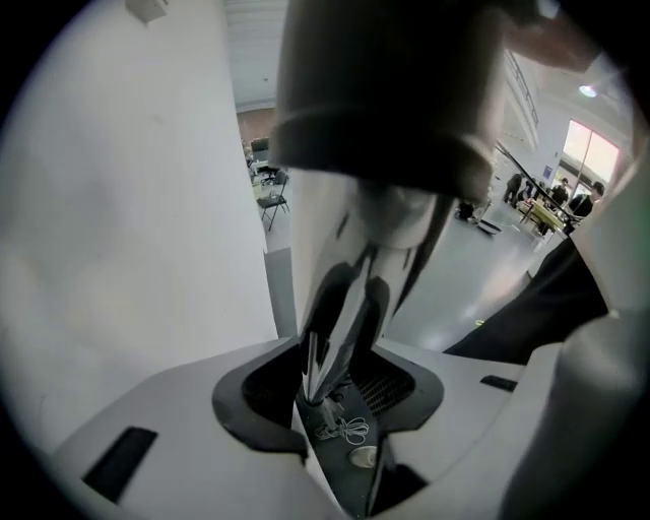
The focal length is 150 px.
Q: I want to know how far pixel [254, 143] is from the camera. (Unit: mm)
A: 2669 millimetres from the camera.
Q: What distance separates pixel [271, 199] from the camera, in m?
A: Approximately 2.081 metres.
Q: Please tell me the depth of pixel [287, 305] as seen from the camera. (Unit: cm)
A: 104.3 centimetres, roughly.
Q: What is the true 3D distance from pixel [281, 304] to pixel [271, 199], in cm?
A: It's about 165.4 centimetres.
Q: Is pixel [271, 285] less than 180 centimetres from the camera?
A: Yes
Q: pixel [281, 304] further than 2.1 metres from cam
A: No
